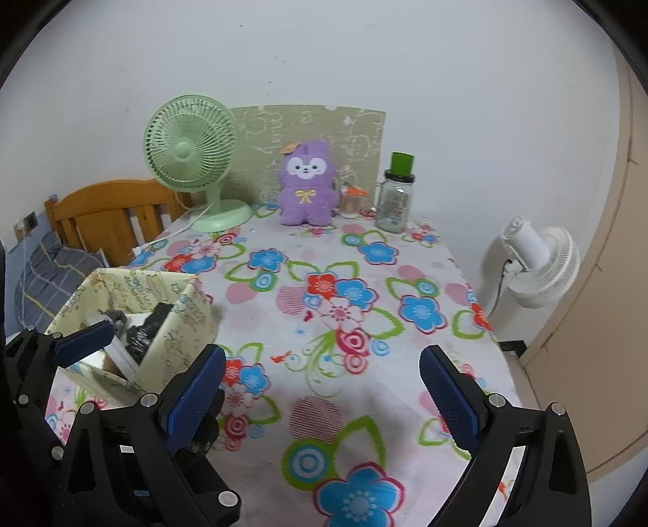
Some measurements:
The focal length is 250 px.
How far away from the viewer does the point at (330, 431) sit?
22.0 cm.
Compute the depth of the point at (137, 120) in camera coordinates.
49.9 cm from the camera.
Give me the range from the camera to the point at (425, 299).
About 38.9 cm.
